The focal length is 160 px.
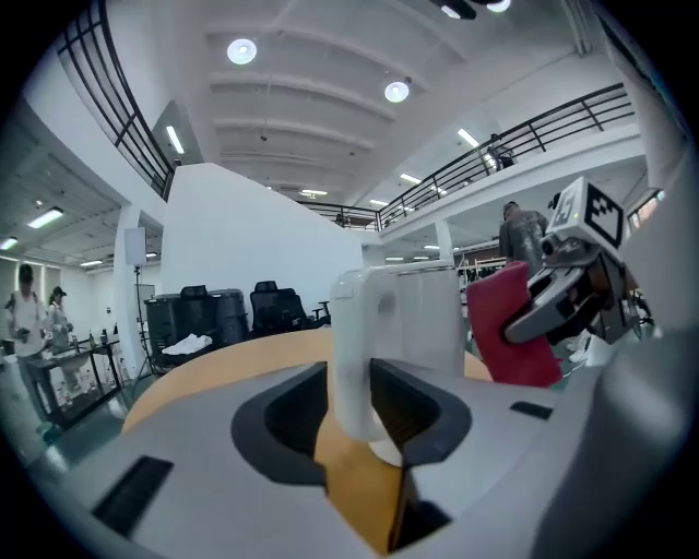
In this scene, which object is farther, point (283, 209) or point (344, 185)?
point (344, 185)

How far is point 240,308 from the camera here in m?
2.069

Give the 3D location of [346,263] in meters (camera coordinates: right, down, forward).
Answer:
(-0.029, -0.382, 3.646)

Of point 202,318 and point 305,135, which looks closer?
point 202,318

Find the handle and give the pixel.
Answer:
[352,340]

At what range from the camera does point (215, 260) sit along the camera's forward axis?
2414 millimetres

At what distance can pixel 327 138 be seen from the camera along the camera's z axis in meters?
4.801

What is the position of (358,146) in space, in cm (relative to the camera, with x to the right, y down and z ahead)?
(41.9, -524.3, 540.5)

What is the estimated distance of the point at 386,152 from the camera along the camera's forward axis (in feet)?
17.543

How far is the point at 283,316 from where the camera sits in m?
2.220

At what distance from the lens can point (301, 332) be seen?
96.3 cm

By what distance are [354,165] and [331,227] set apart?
196.72 inches

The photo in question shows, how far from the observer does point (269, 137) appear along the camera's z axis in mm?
4282

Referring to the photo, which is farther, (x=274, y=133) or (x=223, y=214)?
(x=274, y=133)

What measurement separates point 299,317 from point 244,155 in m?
6.497

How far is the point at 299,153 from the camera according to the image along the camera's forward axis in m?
5.366

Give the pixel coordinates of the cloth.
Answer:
[494, 307]

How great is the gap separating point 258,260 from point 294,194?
20.334 feet

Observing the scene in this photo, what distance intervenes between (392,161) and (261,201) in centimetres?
517.9
